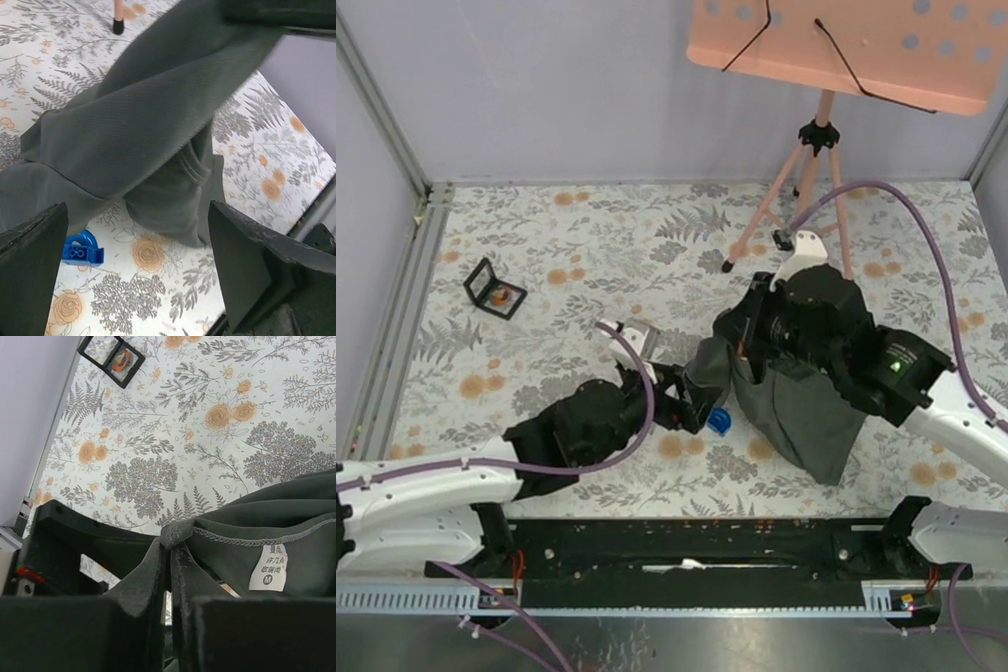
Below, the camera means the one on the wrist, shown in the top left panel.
1. What lateral offset separates the cloth at x=152, y=133 from the gripper's fingertips, in metres?
0.006m to the right
2. In the direction the gripper is pointing, how far off is the cloth at x=152, y=133, in metres?
0.012m
